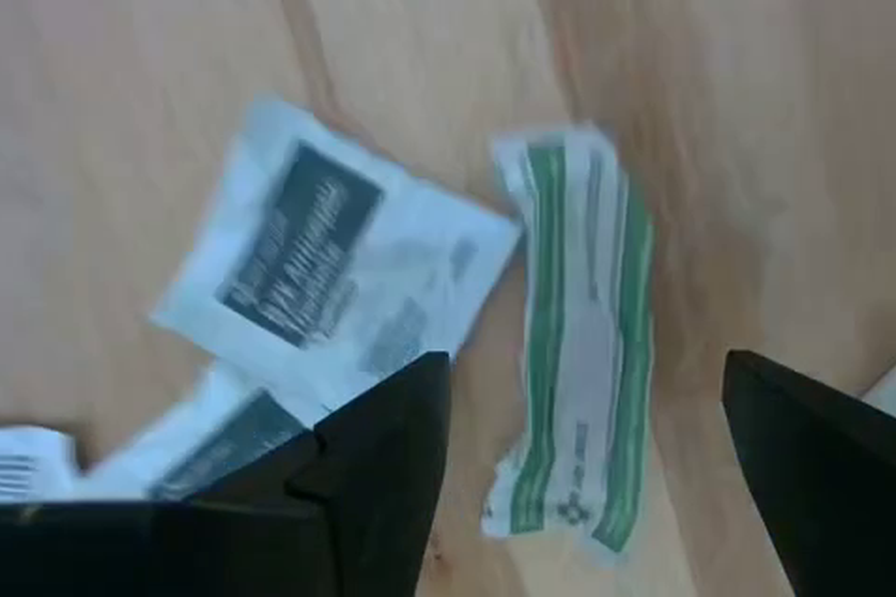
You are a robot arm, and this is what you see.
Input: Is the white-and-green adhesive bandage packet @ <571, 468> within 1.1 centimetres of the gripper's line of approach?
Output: Nope.
